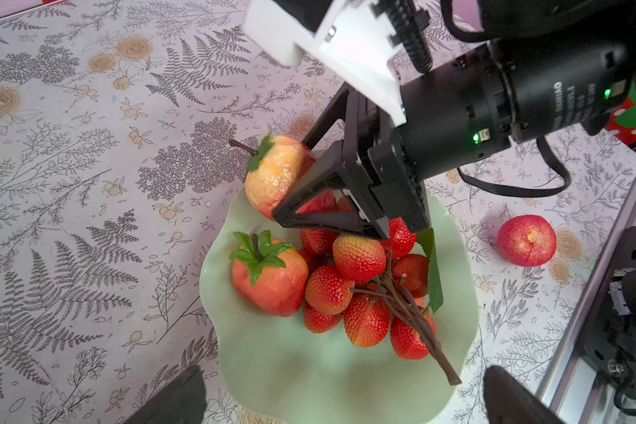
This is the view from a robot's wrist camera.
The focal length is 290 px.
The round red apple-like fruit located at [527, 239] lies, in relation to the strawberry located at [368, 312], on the right side of it in the image.
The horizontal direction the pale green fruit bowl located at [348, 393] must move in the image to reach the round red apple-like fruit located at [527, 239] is right.
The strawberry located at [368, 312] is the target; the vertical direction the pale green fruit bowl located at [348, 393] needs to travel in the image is up.
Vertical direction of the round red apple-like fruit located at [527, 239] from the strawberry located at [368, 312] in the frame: up
